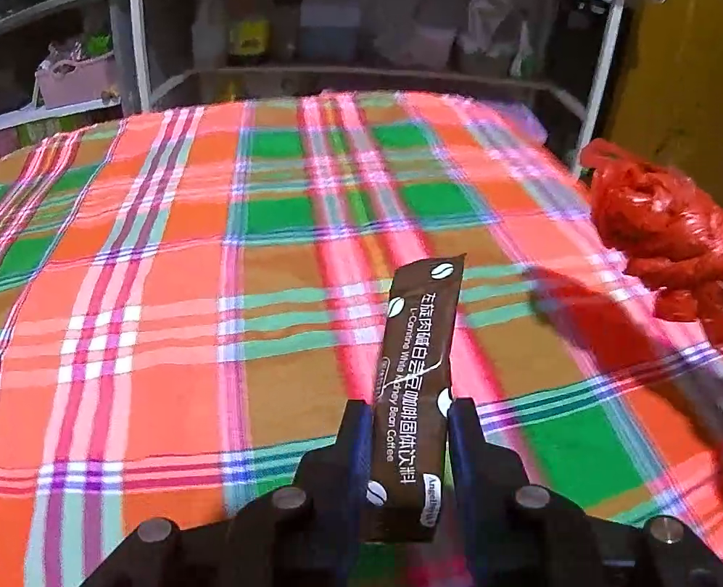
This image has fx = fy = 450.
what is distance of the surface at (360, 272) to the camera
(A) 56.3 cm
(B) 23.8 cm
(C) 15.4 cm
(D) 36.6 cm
(B)
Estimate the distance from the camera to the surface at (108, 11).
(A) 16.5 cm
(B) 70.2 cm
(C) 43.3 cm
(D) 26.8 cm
(B)
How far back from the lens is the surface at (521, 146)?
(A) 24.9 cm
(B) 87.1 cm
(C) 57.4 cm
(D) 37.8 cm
(D)
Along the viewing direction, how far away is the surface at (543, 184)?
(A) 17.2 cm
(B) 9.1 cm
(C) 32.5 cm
(C)
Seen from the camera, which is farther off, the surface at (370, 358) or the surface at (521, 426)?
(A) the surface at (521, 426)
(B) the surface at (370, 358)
(B)
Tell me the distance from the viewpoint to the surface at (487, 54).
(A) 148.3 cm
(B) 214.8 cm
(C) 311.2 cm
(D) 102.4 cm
(D)
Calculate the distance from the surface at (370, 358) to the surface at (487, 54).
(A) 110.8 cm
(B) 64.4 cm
(A)
